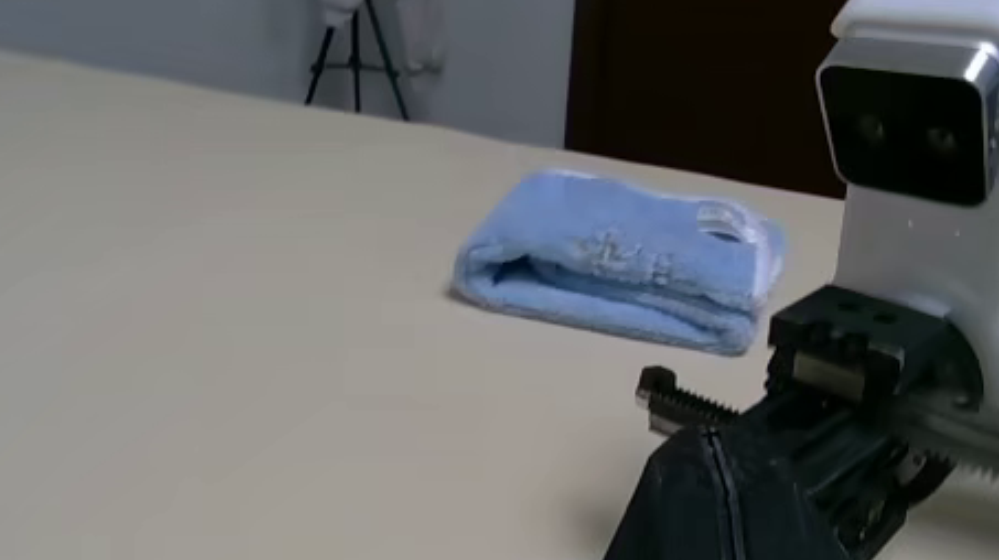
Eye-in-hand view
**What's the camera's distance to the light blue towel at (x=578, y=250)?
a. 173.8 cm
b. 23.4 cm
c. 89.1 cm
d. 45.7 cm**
d

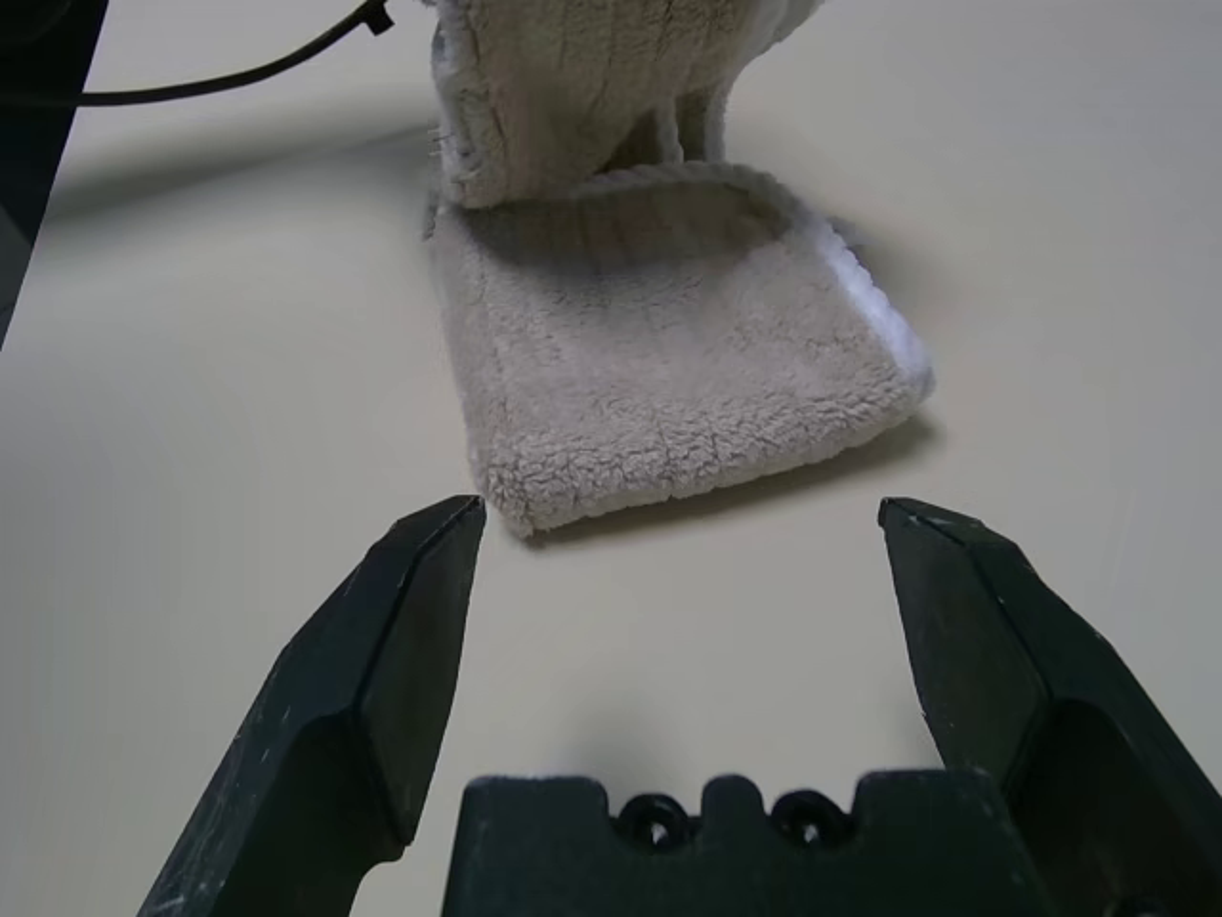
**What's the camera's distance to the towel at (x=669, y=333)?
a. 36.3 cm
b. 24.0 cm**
b

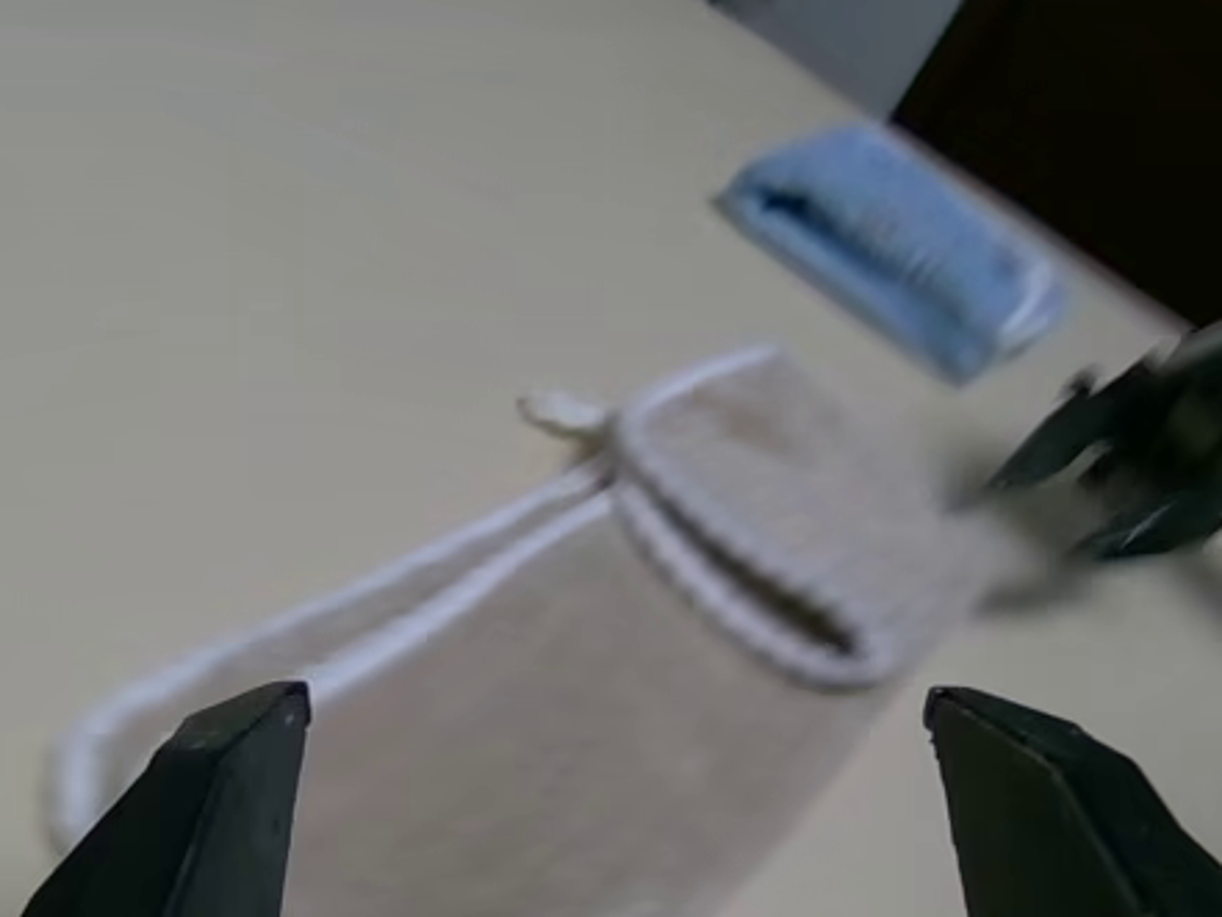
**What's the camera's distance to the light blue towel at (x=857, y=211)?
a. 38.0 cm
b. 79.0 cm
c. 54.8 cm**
c

